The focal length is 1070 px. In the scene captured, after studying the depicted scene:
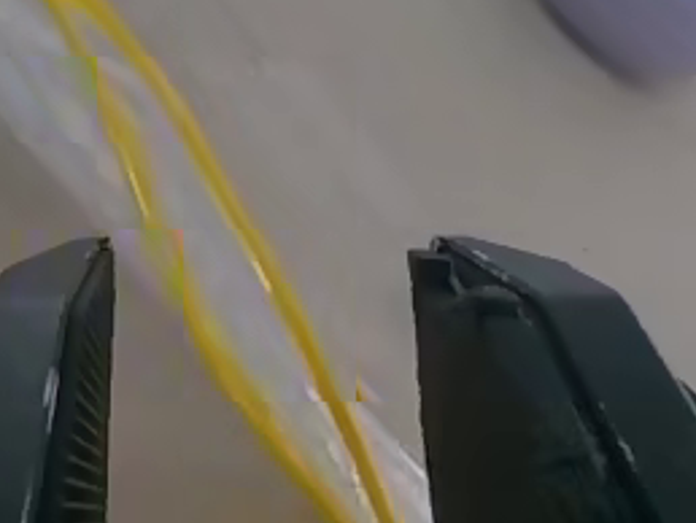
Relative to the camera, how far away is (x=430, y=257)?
9.5 cm

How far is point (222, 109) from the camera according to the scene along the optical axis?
30.3 centimetres

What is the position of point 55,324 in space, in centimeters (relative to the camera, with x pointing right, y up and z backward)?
(-2.1, -0.5, -7.4)

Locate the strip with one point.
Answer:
(176, 171)

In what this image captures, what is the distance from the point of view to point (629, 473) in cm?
6.7

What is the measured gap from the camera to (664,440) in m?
0.069

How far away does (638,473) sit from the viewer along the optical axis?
0.219 ft

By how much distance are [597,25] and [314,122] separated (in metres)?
0.262

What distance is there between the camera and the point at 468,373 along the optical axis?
8.5cm

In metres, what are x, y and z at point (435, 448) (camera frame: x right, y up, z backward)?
(0.007, -0.016, -0.094)

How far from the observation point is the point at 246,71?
1.081 feet

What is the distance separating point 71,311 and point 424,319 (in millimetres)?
34

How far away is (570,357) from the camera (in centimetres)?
7.4
